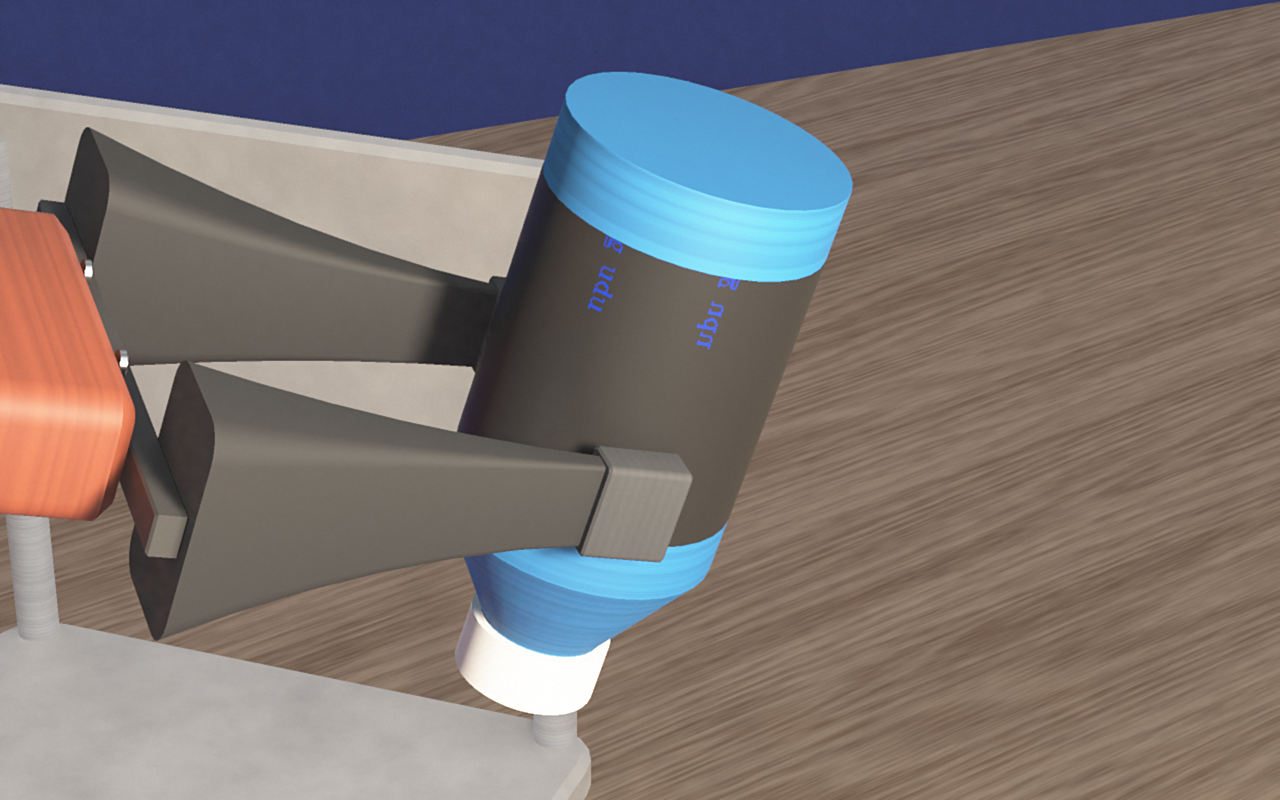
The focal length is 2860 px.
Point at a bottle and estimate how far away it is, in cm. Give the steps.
Location: (640, 347)
Edge pixels: (519, 709), (725, 93)
Span in pixels = sqrt((725 - 519)^2 + (709 - 93)^2) = 650 px
Physical span: about 13.2 cm
Depth = focal length * physical span / span in pixels = 2860 * 13.2 / 650 = 58.1 cm
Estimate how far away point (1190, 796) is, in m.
2.595
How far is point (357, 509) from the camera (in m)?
0.504
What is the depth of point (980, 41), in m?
4.421
